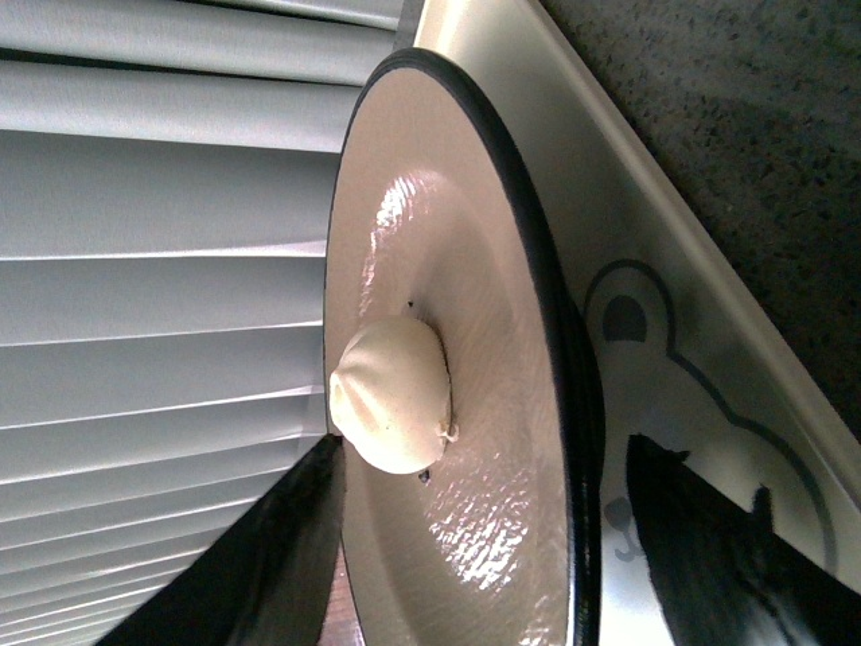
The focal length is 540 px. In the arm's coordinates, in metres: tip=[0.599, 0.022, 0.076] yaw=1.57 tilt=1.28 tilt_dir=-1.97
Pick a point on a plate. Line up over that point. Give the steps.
Plate: pixel (479, 552)
Where the gripper would land: (473, 449)
Error right in the picture ≈ -0.054 m
Error up in the picture ≈ -0.056 m
Picture right, in the arm's axes = (cos(yaw), sin(yaw)) = (cos(1.57), sin(1.57)) = (0.001, 1.000)
Picture up, in the arm's axes = (-sin(yaw), cos(yaw)) = (-1.000, 0.001)
Move = error right × picture right + error up × picture up = -0.054 × (0.001, 1.000) + (-0.056) × (-1.000, 0.001) = (0.056, -0.054) m
New position = tip + move = (0.599, 0.022) + (0.056, -0.054) = (0.655, -0.032) m
Distance to move = √(0.056² + (-0.054)²) = 0.078 m
Lined up before the move (within 0.02 m)? 0.078 ≥ 0.02, so no
